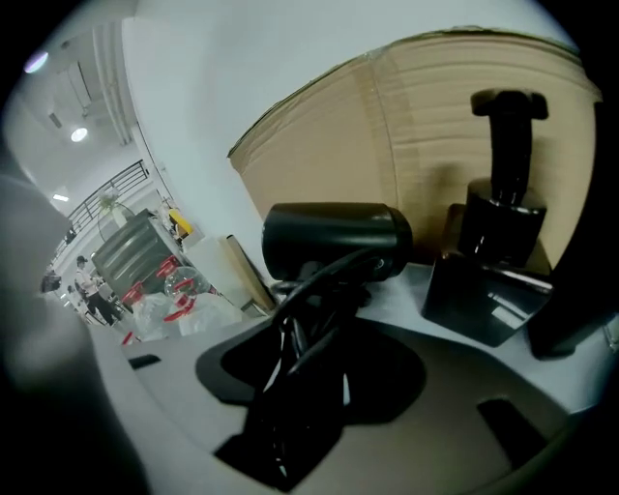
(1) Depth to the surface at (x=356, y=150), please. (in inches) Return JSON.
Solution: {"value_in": 4.7}
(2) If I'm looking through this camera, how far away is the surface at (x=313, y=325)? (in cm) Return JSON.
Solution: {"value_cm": 8.8}
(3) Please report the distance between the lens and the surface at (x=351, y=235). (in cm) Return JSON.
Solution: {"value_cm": 9.6}
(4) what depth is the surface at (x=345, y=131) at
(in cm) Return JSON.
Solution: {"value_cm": 11.4}
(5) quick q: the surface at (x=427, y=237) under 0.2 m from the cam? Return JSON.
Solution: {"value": true}
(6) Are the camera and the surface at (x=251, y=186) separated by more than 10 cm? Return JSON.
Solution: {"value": true}
